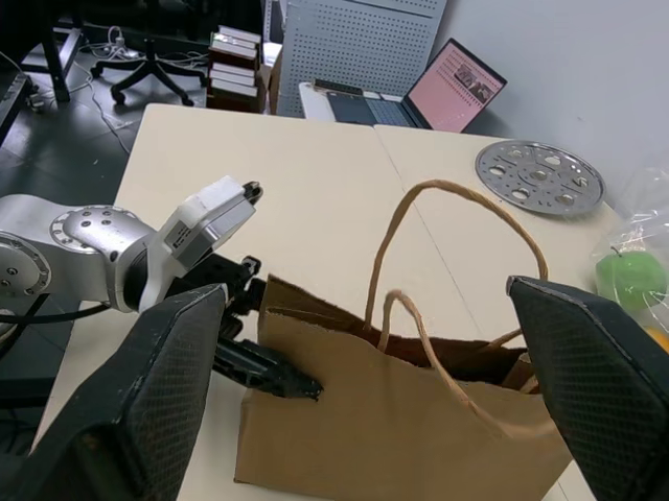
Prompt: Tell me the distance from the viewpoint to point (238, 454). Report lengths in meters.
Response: ~0.267 meters.

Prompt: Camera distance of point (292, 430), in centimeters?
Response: ~25.1 centimeters.

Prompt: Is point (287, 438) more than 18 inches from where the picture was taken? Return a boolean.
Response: False

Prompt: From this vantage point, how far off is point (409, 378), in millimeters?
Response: ~219 millimeters.

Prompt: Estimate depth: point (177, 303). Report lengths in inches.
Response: ~3.3 inches.

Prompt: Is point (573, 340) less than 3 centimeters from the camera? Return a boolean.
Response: False

